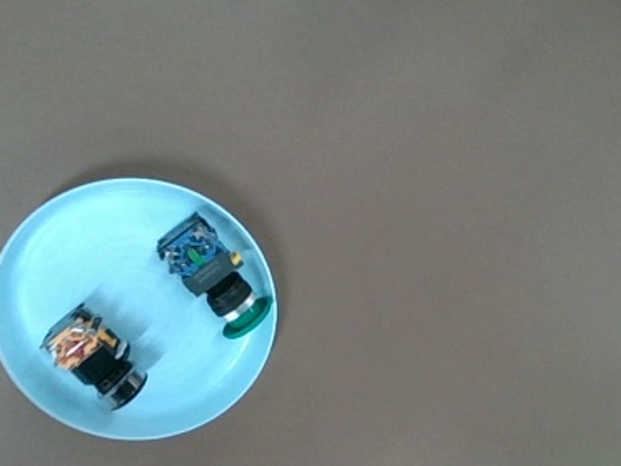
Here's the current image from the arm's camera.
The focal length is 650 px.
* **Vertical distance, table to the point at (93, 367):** 2.8 centimetres.
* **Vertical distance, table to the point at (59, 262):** 0.0 centimetres.
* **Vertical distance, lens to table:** 41.3 centimetres.
